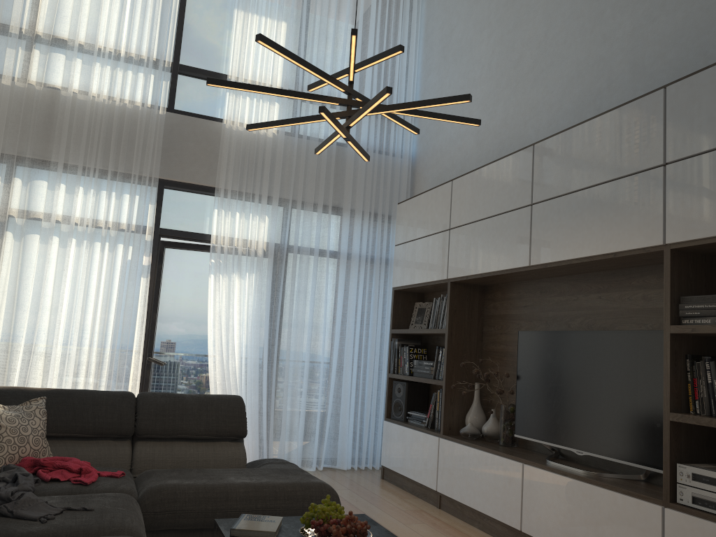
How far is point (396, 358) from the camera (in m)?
5.50
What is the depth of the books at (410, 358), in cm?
536.9
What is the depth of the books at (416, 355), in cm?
530.8
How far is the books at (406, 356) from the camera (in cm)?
547.2
